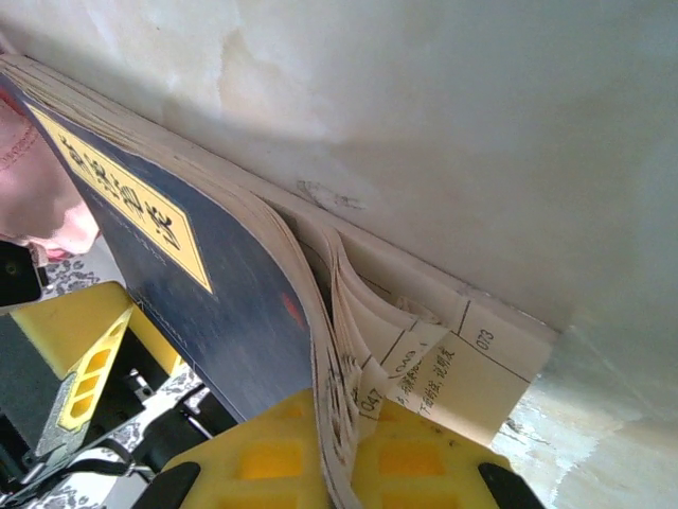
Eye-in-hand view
If I'm looking through this camera, how far away is point (105, 300)? ~17.5 centimetres
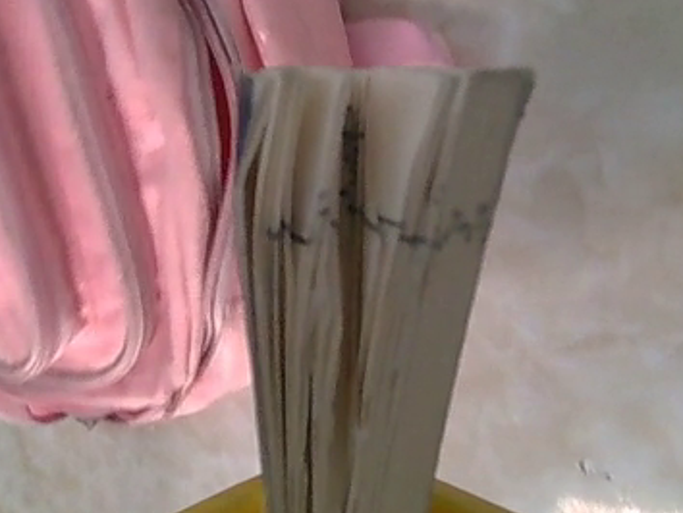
If I'm looking through this camera, how far away is point (550, 409)? ~28.4 centimetres
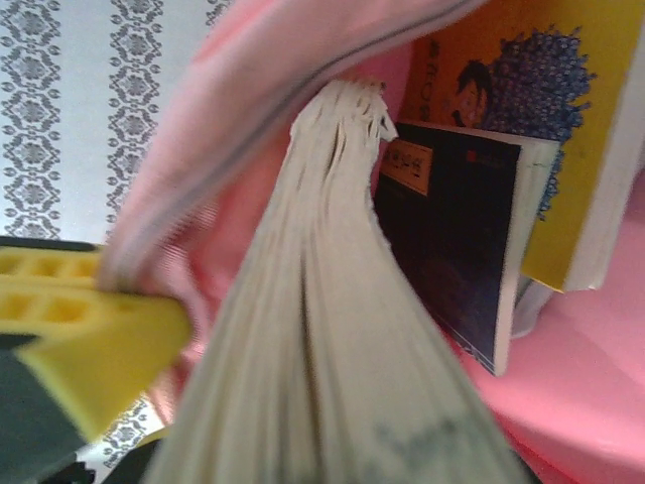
If I'm looking through this camera, how far away is point (168, 27)? ~61.2 centimetres
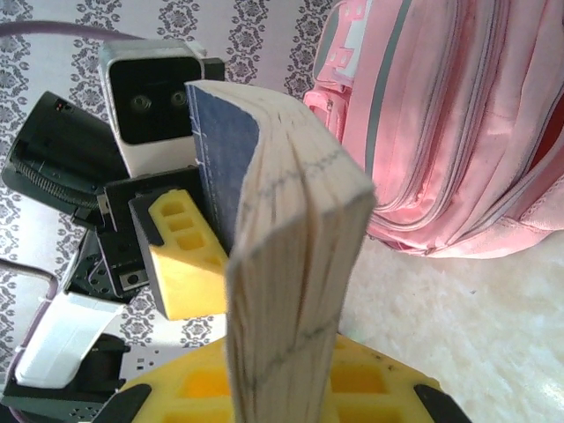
If I'm looking through this camera, how far away is point (197, 261)? ~13.1 centimetres
